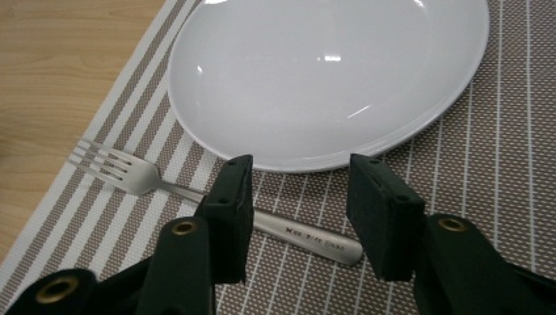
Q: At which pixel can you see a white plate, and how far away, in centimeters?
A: 328,79, 18 centimeters
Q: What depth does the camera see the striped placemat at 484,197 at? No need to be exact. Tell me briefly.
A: Somewhere near 13 centimeters.
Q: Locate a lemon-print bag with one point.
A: This image doesn't seem to have a lemon-print bag in it.
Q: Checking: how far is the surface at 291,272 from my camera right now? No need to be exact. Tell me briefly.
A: 14 centimeters or so.
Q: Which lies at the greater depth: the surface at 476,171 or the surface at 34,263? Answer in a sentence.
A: The surface at 34,263 is deeper.
